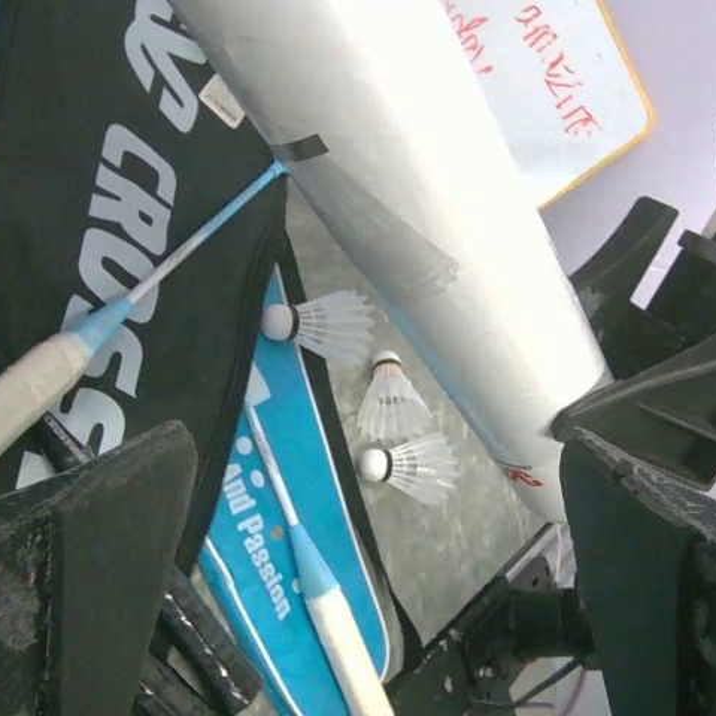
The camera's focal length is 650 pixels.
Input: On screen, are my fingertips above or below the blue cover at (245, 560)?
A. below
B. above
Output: B.
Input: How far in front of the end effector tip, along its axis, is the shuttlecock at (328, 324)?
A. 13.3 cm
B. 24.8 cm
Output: B.
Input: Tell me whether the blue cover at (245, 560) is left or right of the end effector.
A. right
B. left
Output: B.
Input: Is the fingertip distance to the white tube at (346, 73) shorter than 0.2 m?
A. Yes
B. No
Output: A.
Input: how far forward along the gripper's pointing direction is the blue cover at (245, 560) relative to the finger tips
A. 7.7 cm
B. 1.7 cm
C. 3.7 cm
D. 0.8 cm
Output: A.
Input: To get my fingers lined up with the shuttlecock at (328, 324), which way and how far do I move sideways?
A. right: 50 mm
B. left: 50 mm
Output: B.
